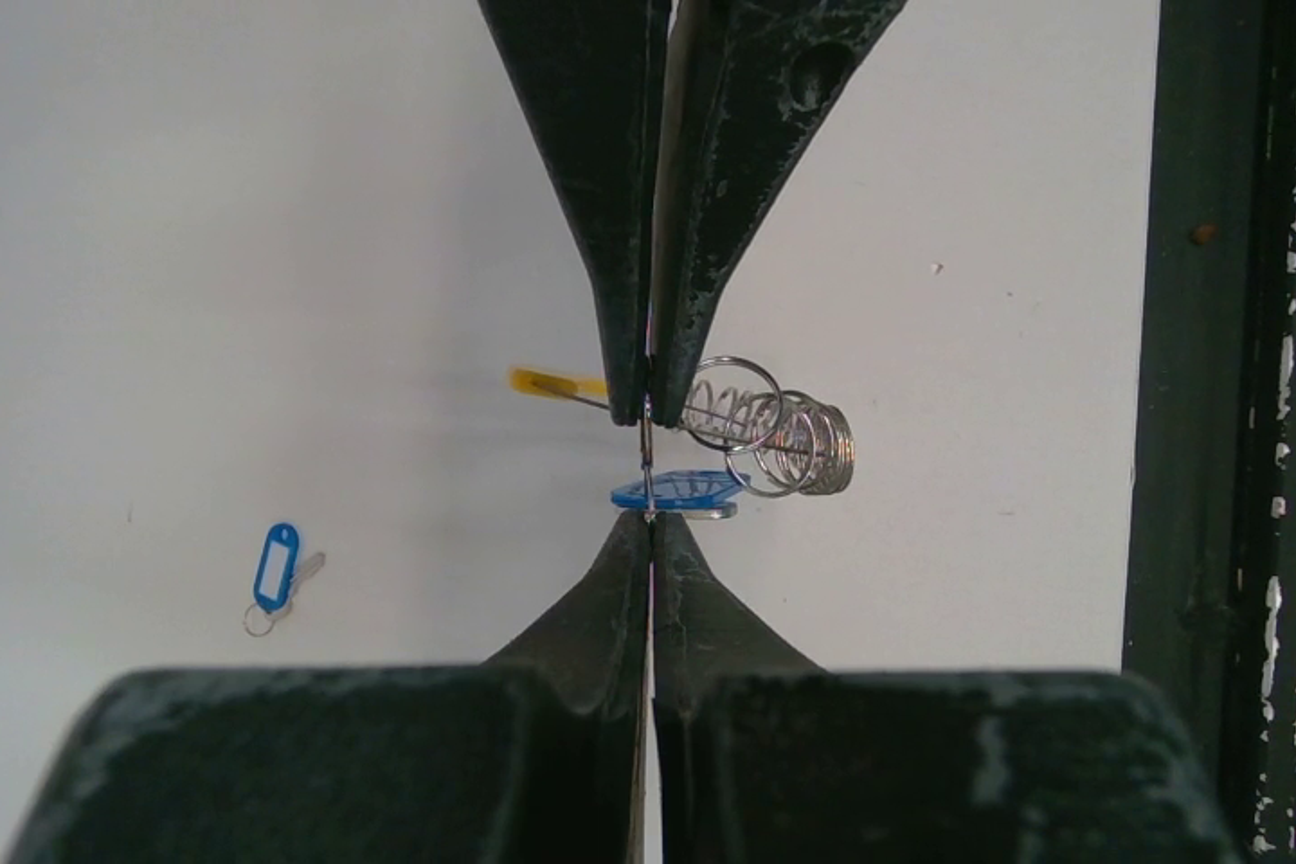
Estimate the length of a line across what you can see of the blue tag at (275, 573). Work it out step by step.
Real size ≈ 4.8 cm
Edge pixels: (266, 610), (287, 525)
Apparent size = √((287 − 266)² + (610 − 525)²) = 88 px
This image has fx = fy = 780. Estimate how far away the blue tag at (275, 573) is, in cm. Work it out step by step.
Depth = focal length × real size / apparent size = 780 × 4.8 / 88 = 42.5 cm
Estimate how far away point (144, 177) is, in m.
0.463
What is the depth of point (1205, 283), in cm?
27.1
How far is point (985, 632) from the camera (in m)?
0.287
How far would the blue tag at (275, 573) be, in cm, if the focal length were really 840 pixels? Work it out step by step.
Depth = focal length × real size / apparent size = 840 × 4.8 / 88 = 45.8 cm
